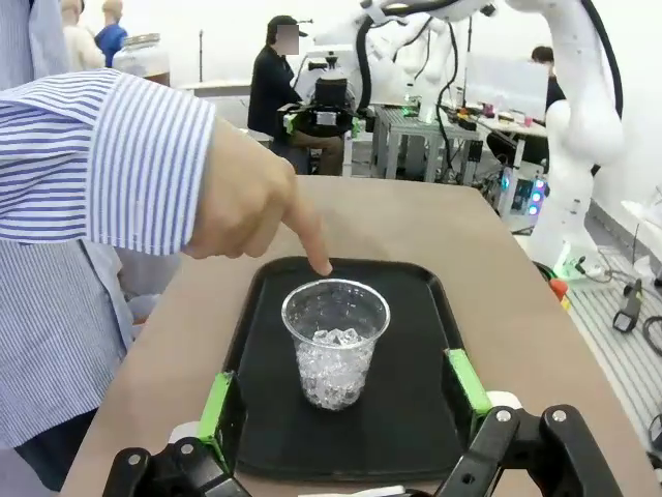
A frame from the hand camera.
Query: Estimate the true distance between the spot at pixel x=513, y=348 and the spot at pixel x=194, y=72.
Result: Best guess: 424.8 cm.
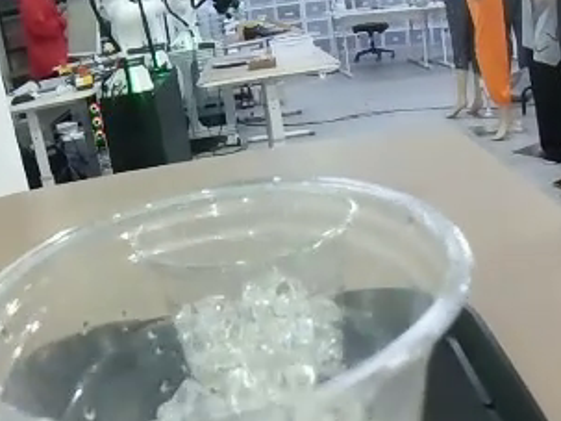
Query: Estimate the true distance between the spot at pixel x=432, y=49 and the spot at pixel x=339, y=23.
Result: Best guess: 86.7 cm.
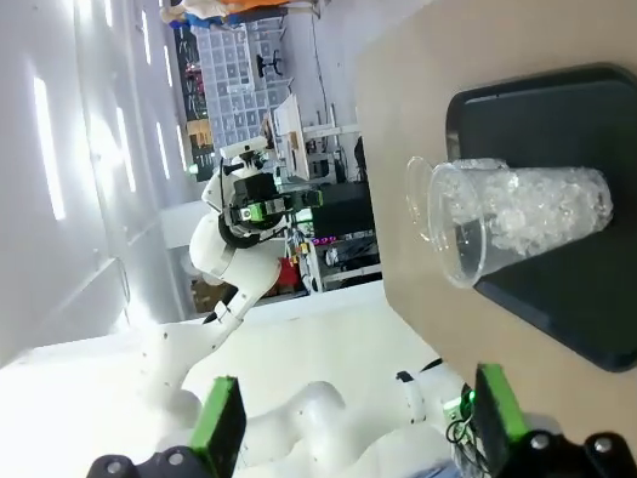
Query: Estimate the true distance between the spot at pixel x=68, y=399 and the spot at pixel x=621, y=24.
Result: Best guess: 159.7 cm.
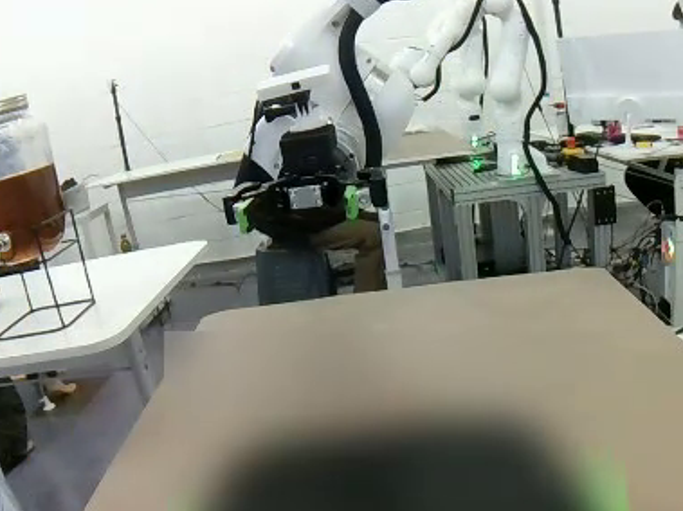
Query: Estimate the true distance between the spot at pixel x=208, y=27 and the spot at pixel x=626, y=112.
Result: Best guess: 268.8 cm.
